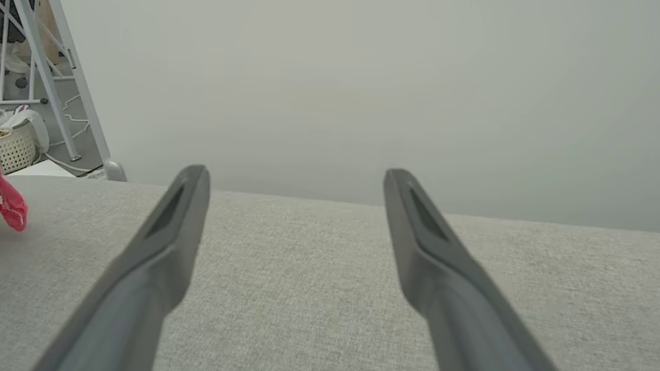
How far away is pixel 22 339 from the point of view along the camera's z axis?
0.800 feet

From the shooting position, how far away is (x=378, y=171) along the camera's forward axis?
1.839ft

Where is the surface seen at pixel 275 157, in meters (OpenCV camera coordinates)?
(-0.076, -0.039, 0.598)

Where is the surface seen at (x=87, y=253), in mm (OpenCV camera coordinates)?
(-180, 51, 312)

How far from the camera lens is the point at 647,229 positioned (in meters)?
0.501

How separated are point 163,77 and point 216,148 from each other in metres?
0.127

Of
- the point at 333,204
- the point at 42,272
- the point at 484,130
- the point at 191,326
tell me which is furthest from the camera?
the point at 484,130

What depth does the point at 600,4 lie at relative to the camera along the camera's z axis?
403mm

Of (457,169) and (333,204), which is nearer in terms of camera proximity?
(333,204)

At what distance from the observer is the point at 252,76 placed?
0.544 m

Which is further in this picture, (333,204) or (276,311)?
(333,204)

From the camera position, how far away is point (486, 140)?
499 millimetres

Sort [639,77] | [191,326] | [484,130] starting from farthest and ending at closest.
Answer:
[484,130], [639,77], [191,326]

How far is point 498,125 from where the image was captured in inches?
19.15

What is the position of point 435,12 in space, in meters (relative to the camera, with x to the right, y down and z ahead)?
(0.107, -0.177, 0.444)

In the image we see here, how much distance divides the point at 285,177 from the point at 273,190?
0.031m

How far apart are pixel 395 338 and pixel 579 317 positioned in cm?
10.0

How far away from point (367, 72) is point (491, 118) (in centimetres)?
14.2

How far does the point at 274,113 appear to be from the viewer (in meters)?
0.564

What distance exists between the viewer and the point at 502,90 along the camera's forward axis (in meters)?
0.466

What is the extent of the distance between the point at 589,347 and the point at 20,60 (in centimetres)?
236.2

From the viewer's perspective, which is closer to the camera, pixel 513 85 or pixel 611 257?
pixel 611 257

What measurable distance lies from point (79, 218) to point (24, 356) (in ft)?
0.485
